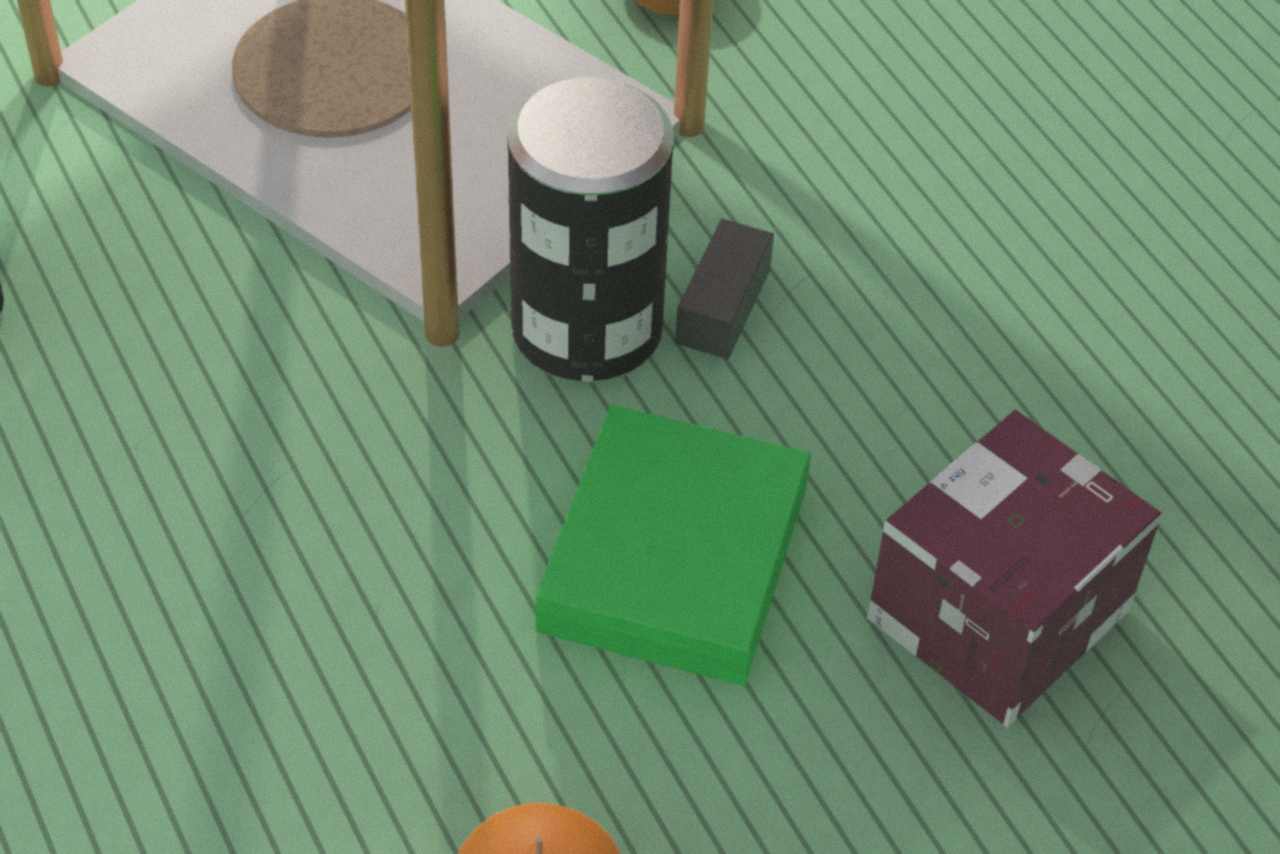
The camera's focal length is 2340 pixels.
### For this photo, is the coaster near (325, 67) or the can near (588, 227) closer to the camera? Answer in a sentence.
Of the two, the coaster near (325, 67) and the can near (588, 227), the one nearest the camera is the can.

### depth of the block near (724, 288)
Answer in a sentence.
The block near (724, 288) has a depth from the camera of 100.7 cm.

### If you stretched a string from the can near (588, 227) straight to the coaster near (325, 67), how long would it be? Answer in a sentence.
The actual distance between the can near (588, 227) and the coaster near (325, 67) is close to 23.9 cm.

